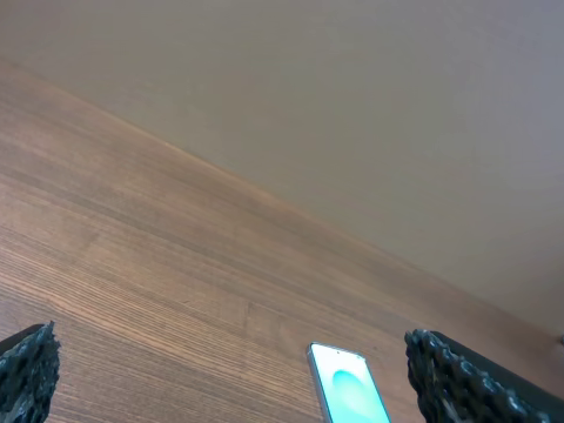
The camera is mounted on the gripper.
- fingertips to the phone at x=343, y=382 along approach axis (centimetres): 17.7
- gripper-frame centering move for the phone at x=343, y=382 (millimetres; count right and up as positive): [95, -226]
